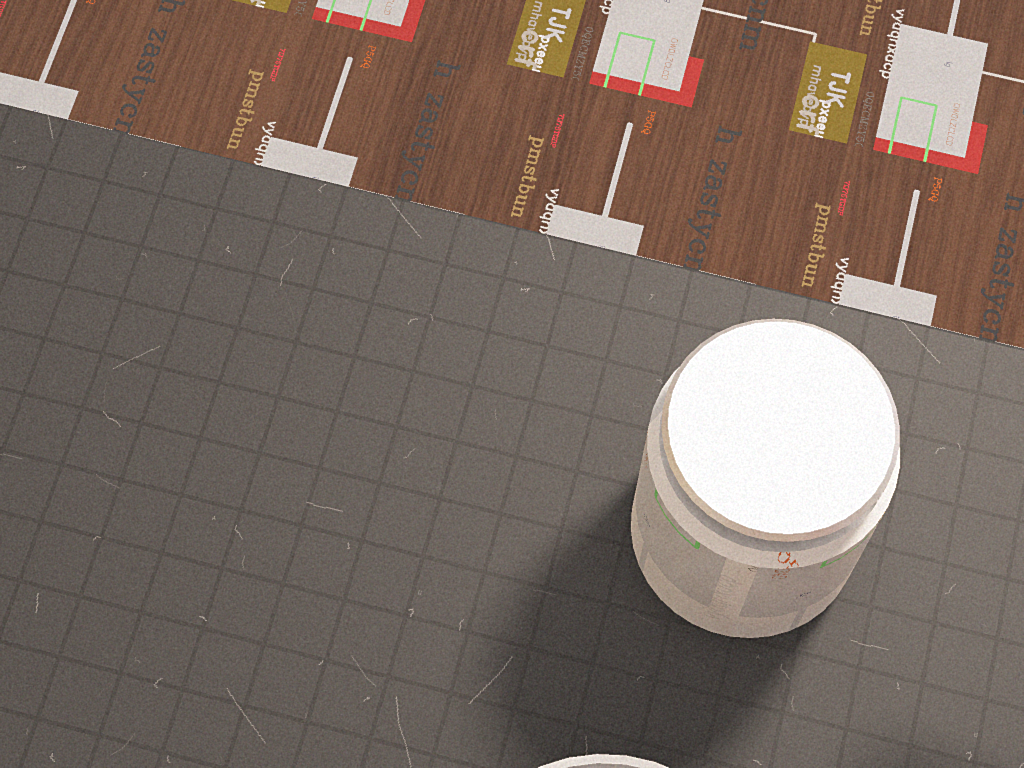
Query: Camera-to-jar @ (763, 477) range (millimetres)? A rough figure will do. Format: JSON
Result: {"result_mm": 659}
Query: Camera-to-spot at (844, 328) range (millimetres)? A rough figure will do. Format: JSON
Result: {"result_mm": 798}
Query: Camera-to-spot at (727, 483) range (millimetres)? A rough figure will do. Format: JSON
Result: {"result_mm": 658}
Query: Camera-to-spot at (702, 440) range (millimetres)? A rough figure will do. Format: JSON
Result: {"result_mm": 663}
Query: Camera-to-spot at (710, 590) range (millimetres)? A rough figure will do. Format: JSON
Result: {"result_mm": 706}
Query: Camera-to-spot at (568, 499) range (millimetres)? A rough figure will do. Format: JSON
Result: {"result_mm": 771}
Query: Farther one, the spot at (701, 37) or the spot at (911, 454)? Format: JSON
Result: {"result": "spot at (701, 37)"}
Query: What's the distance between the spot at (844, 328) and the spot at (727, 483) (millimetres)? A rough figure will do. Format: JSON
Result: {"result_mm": 161}
